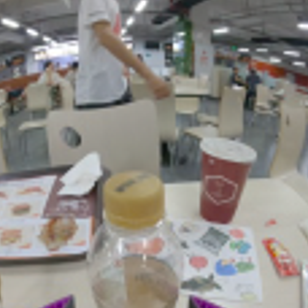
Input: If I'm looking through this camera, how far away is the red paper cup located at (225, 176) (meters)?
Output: 0.329 m.
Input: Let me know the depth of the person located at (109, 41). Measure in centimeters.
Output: 71.9 cm.
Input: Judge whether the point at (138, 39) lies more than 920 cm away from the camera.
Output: Nope.
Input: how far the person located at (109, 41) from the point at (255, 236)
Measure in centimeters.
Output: 70.3 cm.
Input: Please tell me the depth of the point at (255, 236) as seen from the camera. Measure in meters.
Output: 0.342 m.
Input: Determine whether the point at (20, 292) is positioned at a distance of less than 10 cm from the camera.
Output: Nope.
